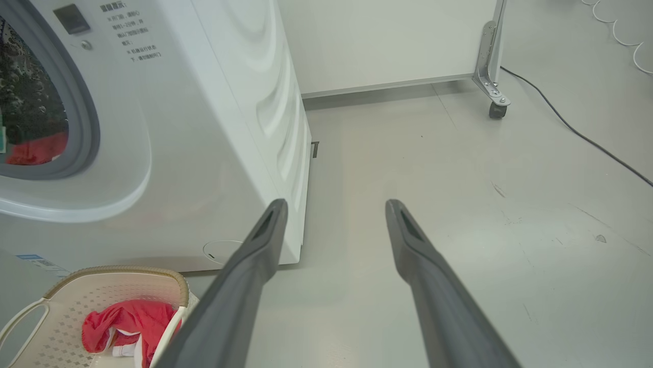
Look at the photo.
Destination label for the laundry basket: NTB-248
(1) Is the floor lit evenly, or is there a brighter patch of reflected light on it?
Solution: There is a brighter patch of reflected light on the floor.
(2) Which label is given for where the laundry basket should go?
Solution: The laundry basket should go to NTB-248.
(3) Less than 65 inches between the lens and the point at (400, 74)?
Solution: yes
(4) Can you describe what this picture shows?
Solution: Two dark gripper fingers point out over a pale, shiny floor, with a front-loading washing machine and a basket holding red fabric on the left, and a panel on a wheeled stand in the background.
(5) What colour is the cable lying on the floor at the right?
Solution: The cable on the floor at the right is black.
